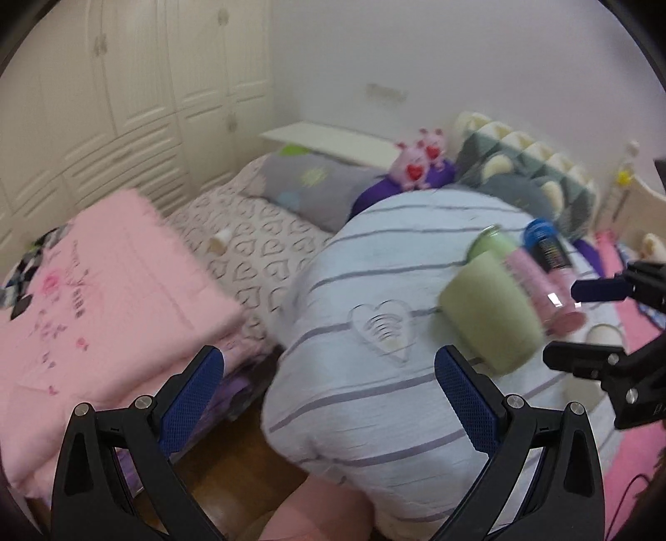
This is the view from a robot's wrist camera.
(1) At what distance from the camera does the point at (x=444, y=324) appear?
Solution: 0.238 m
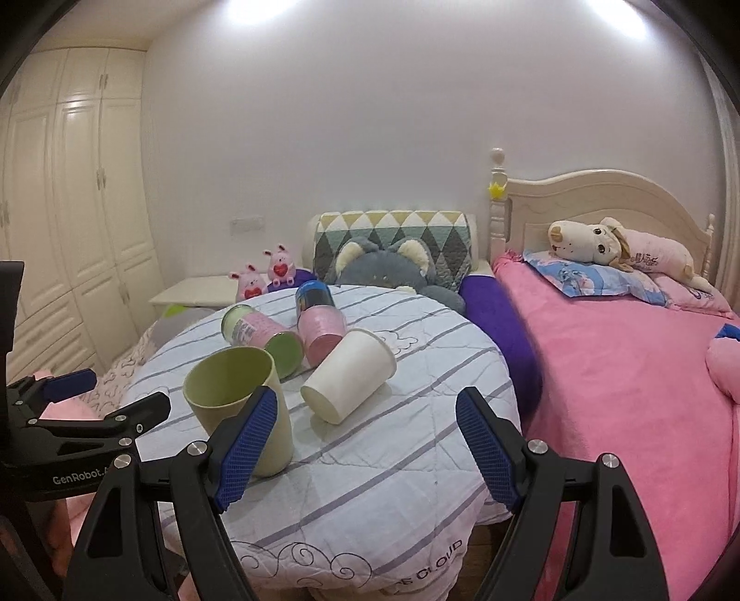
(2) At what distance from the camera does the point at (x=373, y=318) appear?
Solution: 0.475 m
